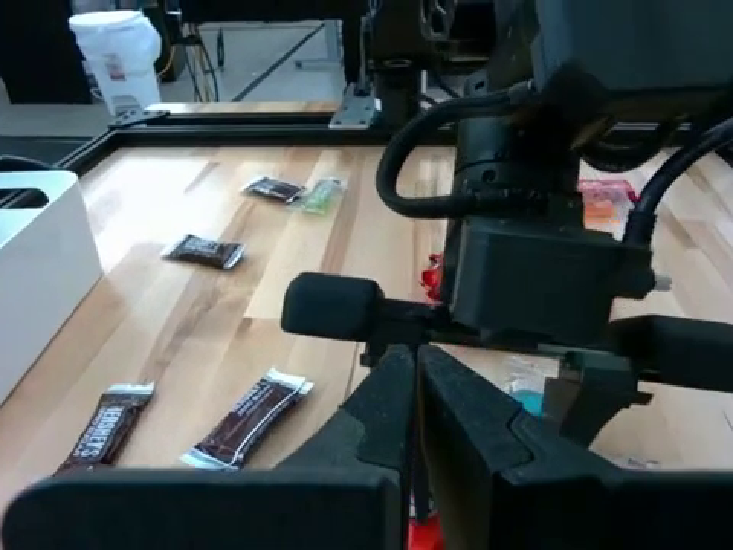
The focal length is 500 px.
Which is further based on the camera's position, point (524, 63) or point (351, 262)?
point (351, 262)

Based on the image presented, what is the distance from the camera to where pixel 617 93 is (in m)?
0.137

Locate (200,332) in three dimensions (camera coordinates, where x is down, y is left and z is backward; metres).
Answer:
(0.040, 0.115, -0.345)

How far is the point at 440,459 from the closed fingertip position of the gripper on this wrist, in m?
0.029

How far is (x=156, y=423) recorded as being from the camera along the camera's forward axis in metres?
0.283

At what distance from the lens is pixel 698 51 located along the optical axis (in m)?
0.135

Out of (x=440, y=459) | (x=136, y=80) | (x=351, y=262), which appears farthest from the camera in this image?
(x=136, y=80)

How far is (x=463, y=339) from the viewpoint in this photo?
0.216m

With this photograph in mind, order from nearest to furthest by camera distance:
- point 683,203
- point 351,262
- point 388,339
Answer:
point 388,339 → point 351,262 → point 683,203

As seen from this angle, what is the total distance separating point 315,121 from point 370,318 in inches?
19.56

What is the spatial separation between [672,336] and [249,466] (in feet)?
0.675

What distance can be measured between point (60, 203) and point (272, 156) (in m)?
0.283

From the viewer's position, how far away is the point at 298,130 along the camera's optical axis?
61.4cm

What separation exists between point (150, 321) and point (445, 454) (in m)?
0.325

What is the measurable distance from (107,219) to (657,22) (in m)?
0.487

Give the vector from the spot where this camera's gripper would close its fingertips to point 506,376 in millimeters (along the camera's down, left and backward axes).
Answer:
(42, -74, -189)

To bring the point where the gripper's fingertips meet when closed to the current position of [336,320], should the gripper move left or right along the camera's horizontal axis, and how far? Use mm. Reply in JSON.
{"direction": "left", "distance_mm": 23}

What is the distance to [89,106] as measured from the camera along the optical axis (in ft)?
12.362

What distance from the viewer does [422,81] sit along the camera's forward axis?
58.7 cm

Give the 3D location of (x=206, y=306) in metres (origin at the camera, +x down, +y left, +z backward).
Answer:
(0.023, 0.119, -0.369)

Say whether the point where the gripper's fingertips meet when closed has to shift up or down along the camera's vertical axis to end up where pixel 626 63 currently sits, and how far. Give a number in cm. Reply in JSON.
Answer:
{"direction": "up", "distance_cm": 7.9}

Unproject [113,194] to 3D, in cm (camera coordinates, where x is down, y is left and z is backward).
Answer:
(-8.6, 27.2, -53.3)

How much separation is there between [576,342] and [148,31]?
396.6cm

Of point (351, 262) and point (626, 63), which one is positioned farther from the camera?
point (351, 262)

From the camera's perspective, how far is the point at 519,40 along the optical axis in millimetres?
160

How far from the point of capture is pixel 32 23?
11.541 feet

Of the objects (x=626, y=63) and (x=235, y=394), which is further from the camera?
(x=235, y=394)
